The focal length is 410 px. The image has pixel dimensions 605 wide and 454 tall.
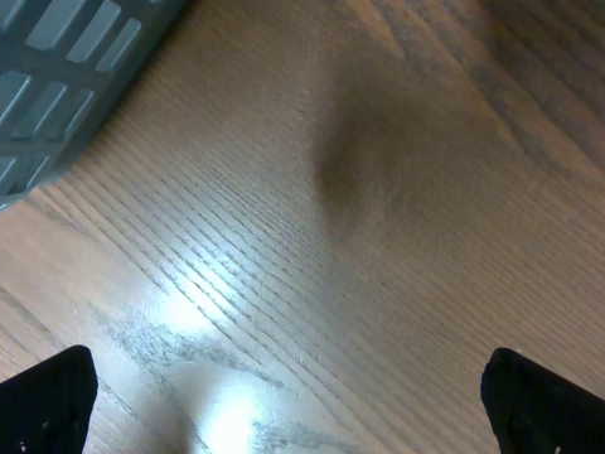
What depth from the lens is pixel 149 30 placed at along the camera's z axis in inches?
7.41

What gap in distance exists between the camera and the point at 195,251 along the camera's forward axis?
23.3 centimetres

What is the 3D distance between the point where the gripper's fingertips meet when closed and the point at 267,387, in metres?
0.160

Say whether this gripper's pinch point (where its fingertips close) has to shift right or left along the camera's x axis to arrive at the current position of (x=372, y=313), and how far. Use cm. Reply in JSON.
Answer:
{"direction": "right", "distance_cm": 4.4}

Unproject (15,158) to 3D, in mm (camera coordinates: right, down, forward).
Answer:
(-116, -28, 160)

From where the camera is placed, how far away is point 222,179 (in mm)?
226

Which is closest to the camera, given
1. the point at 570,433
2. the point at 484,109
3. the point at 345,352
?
the point at 570,433

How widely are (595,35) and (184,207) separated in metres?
0.229

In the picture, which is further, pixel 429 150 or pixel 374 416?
pixel 374 416

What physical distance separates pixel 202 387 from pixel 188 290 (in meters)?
0.061

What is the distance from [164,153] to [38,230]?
9.2 centimetres

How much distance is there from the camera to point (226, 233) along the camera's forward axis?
23.0 centimetres

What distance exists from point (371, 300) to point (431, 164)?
81 mm

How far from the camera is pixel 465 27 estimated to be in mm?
209

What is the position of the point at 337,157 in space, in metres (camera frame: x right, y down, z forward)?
(0.018, -0.038, 0.222)

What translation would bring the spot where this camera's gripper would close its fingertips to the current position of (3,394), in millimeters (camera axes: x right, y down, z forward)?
(-49, -4, -25)

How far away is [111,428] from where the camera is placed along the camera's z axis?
25.2 centimetres

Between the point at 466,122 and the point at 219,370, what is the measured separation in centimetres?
19.6

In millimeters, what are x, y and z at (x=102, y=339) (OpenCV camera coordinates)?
(-122, 69, 244)

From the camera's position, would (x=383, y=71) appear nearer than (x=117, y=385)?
Yes

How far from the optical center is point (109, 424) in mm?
252

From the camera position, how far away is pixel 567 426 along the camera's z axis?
0.227 feet

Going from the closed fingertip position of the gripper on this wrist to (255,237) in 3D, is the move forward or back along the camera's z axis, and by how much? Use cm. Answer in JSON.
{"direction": "forward", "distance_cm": 13.5}

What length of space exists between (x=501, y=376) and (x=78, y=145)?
216 millimetres

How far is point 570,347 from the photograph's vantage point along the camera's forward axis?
228 mm

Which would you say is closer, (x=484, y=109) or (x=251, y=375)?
(x=484, y=109)

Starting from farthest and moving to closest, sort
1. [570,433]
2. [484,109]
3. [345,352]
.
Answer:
[345,352]
[484,109]
[570,433]
